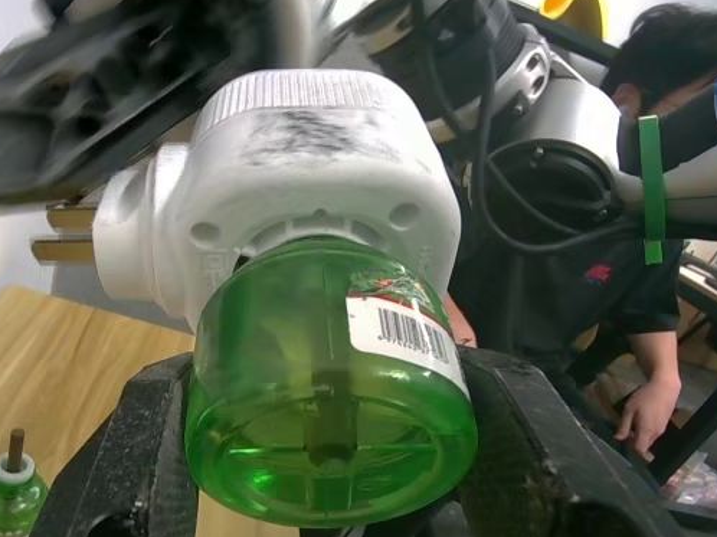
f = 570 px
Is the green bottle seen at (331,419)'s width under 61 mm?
Yes

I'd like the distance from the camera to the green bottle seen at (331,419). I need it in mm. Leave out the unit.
74

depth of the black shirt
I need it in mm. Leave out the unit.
934

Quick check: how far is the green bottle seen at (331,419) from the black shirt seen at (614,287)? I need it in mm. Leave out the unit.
1024

